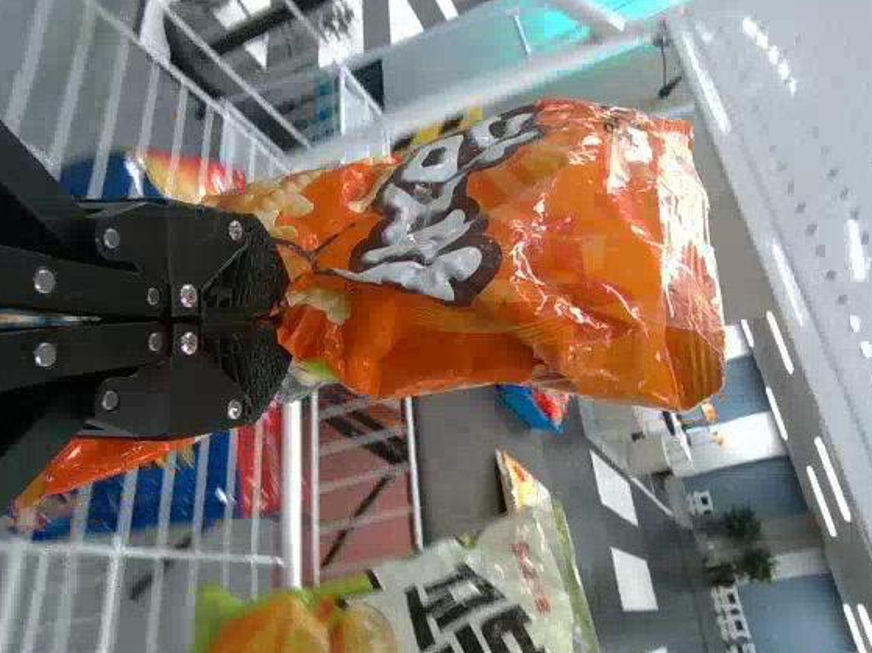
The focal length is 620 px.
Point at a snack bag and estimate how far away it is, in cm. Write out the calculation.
Location: (489, 616)
Endpoints: (198, 599), (584, 599)
Apparent span = 584 − 198 = 386 px
True span ≈ 21.0 cm
Distance from the camera = focal length × true span / apparent span = 620 × 21.0 / 386 = 33.7 cm
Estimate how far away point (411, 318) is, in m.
0.16
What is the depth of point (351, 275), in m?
0.15
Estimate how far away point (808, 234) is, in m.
0.35
